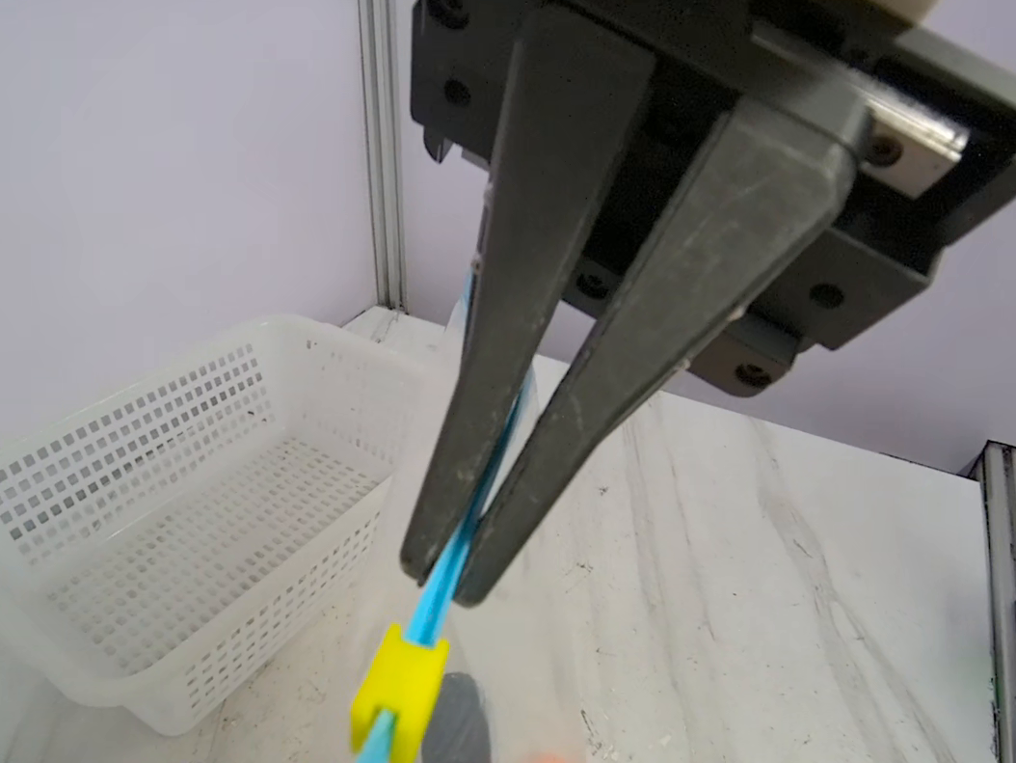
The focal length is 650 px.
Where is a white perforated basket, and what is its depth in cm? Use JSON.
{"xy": [150, 537], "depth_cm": 55.3}
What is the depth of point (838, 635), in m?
0.482
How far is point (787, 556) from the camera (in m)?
0.543
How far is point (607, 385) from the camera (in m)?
0.097
